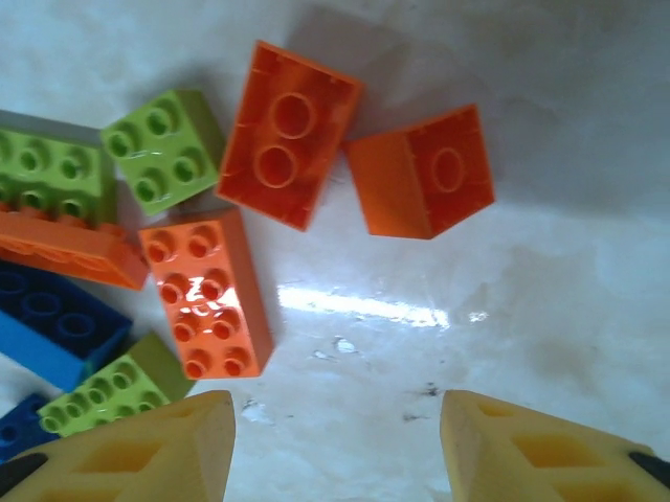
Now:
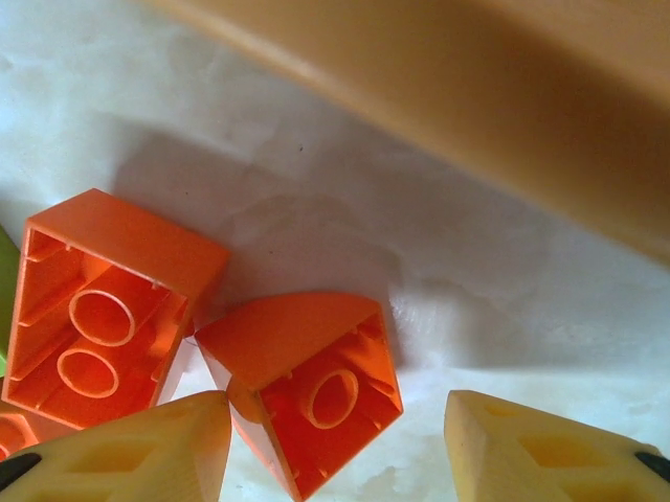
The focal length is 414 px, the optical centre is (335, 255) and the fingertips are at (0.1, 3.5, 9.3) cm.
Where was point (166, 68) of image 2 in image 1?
out of view
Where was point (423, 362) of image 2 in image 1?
[505, 173]
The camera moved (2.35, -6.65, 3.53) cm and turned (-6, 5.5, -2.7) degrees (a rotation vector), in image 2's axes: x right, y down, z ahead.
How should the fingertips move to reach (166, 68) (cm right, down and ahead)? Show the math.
In image 1: out of view, so can't triangulate
Depth: about 7.9 cm
Right of the camera = (x - centre x) * depth / focal length = (166 - 335) * 7.9 / 414 = -3.2 cm
Down from the camera = (y - centre y) * depth / focal length = (68 - 255) * 7.9 / 414 = -3.6 cm
From the fingertips = (right, down, depth) - fingertips = (-3.2, -3.6, 7.9) - (0.1, 3.5, 9.3) = (-3.3, -7.1, -1.4) cm
If I closed now, would that point be between the fingertips? no
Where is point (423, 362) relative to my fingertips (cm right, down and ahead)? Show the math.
In image 1: (505, 173)
Lens distortion: small
With the camera's turn undone = (505, 173) rotated by (6, -5.5, 2.7) degrees = (468, 138)
Disparity in y = 138 - 362 = -224 px
Pixels from centre = 138 - 255 = -117 px
Depth = (focal length * move down - pixels from centre * move ahead) / disparity = (414 * (-6.65) - (-117) * 3.53) / (-224) = (-2753.1 - (-413.01)) / (-224) = -2340.09 / (-224) = 10.4 cm
Right of the camera = (x - centre x) * depth / focal length = (423 - 335) * 10.4 / 414 = 2.2 cm
Down from the camera = (y - centre y) * depth / focal length = (362 - 255) * 10.4 / 414 = 2.7 cm
From the fingertips = (right, down, depth) - fingertips = (2.2, 2.7, 10.4) - (0.1, 3.5, 9.3) = (2.1, -0.8, 1.1) cm
If I closed now, would that point be between the fingertips? maybe
